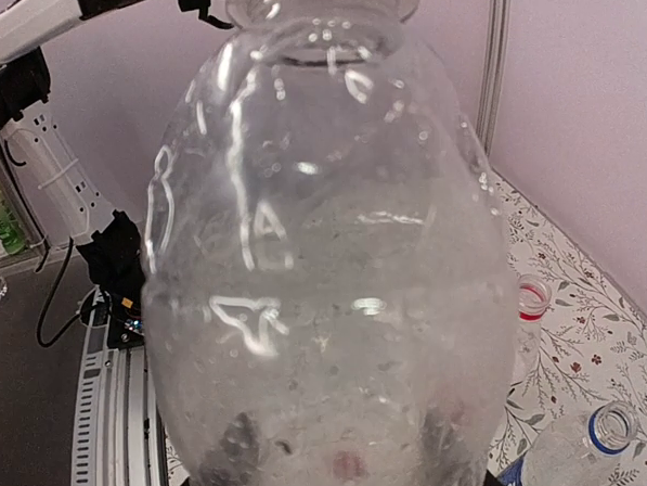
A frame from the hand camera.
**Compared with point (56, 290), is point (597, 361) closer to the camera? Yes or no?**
yes

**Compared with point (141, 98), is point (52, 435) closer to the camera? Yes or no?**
yes

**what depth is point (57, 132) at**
Estimated at 0.367 m.

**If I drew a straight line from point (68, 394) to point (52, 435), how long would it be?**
Estimated: 0.067 m.

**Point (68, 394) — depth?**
I'd estimate 0.408 m.

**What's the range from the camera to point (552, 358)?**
The camera is 0.412 m from point (552, 358).

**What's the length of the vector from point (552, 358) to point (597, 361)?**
Somewhere around 0.074 m.

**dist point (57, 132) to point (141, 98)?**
approx 0.223 m

